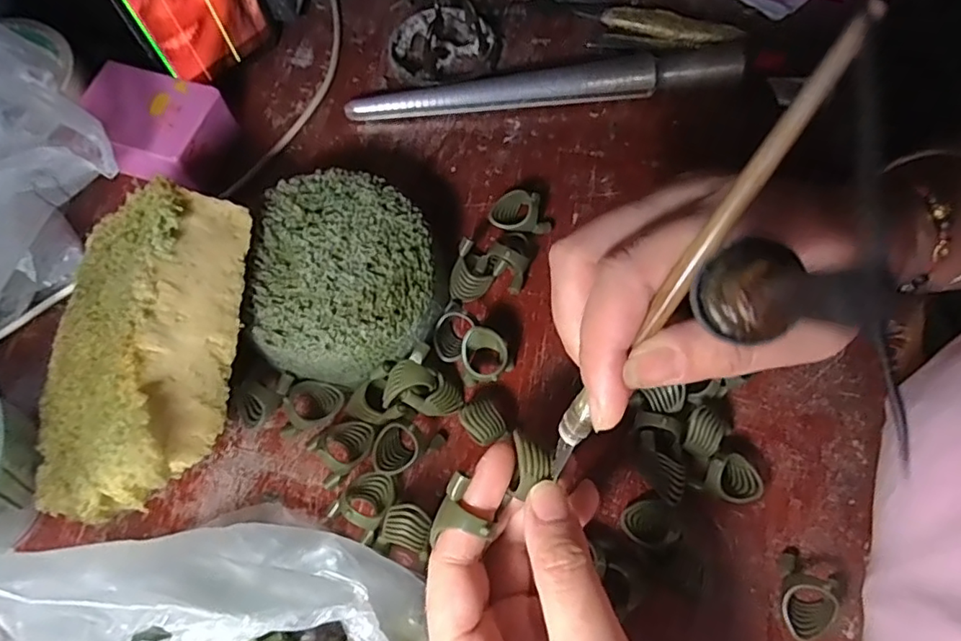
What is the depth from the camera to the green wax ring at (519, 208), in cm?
32.5
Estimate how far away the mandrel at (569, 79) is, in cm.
35.5
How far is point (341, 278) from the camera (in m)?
0.271
